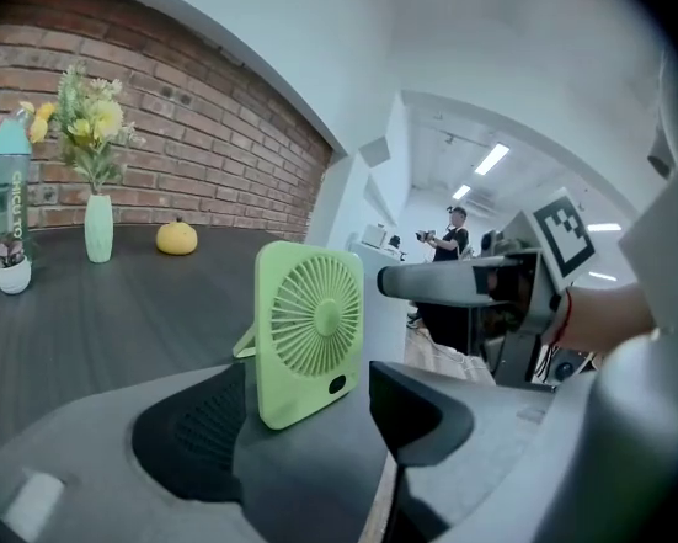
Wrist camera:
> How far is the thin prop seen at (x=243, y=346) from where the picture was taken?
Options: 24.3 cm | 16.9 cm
16.9 cm
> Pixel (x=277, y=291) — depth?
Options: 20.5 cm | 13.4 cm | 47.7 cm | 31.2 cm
13.4 cm
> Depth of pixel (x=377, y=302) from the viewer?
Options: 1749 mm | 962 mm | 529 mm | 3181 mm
529 mm
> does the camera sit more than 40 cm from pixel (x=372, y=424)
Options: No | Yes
No
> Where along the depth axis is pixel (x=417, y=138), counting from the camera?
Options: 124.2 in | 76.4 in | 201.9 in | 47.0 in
124.2 in
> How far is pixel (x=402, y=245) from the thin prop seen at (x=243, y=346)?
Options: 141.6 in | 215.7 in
215.7 in
